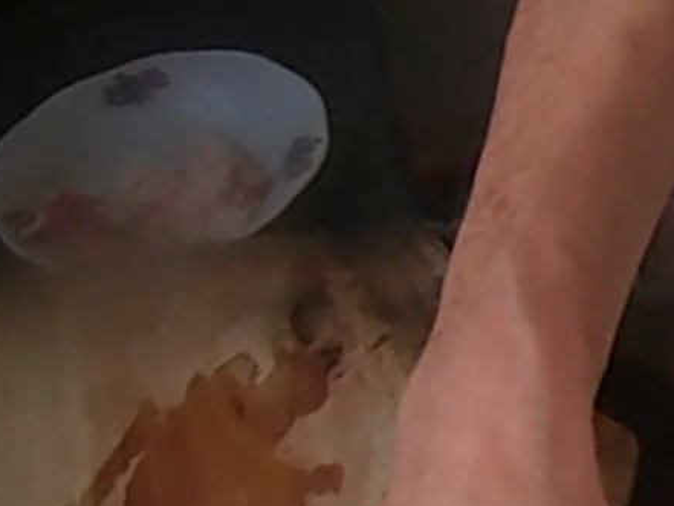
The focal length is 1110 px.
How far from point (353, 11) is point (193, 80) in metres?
0.426

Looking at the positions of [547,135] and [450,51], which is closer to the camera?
[547,135]

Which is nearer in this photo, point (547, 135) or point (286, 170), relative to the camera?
point (547, 135)

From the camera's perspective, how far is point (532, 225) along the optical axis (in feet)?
0.871

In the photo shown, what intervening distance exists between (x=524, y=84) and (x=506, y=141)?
19 mm

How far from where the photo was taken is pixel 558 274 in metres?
0.259

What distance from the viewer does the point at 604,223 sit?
0.907 feet

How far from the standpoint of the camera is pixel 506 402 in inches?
9.53

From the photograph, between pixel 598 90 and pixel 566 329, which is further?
pixel 598 90

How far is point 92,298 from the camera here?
1.682 feet

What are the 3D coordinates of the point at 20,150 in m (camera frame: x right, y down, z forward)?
(-0.182, -0.059, 0.627)

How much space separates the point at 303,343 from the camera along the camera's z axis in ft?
1.558

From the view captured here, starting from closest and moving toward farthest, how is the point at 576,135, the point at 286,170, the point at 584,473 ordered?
the point at 584,473
the point at 576,135
the point at 286,170

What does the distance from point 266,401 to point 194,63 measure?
280mm

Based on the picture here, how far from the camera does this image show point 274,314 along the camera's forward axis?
48.7 centimetres

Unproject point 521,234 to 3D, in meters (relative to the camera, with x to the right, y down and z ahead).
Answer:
(0.044, -0.004, 0.265)

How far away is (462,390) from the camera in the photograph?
250 mm

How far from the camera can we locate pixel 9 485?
42.9 centimetres

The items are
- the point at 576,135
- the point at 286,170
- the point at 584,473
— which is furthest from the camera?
the point at 286,170

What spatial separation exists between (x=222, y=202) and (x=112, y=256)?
0.063 metres

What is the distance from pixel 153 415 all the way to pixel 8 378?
0.069m

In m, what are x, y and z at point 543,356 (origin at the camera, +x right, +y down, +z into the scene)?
(0.045, 0.023, 0.246)

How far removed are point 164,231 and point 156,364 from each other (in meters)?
0.098
